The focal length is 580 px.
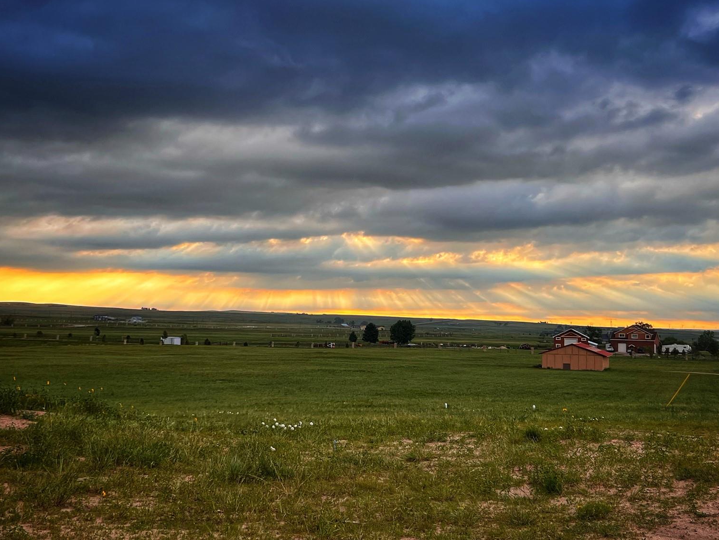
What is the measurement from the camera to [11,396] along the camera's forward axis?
736 inches

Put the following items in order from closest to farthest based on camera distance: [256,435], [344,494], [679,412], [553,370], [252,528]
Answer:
1. [252,528]
2. [344,494]
3. [256,435]
4. [679,412]
5. [553,370]

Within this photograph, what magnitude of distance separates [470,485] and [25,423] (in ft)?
39.8

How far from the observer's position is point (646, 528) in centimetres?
921

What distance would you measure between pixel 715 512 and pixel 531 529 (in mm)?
3453

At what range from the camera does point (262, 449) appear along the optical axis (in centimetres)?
1367

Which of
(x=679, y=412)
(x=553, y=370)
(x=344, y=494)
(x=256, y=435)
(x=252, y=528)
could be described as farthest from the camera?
(x=553, y=370)

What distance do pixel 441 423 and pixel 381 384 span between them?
31.0 metres

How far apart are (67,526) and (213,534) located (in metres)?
2.34

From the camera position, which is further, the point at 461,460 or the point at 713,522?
the point at 461,460

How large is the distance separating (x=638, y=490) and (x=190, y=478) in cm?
876

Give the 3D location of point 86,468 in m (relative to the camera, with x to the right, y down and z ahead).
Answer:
(-5.60, 4.06, 11.92)

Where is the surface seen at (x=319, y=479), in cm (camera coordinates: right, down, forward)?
(-82, 427, 1186)

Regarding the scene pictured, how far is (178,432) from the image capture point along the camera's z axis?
54.8 ft

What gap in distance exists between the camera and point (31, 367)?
56.3 meters

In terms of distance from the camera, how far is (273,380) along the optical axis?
51.1 metres

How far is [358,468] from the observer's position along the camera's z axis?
12719 mm

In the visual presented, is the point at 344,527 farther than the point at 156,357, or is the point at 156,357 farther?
the point at 156,357

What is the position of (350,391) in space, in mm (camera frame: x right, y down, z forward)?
(-681, 9122, 43869)

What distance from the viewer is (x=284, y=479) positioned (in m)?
11.8

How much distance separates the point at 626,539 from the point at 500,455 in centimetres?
528

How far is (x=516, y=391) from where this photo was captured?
4599cm

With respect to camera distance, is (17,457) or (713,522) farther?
(17,457)
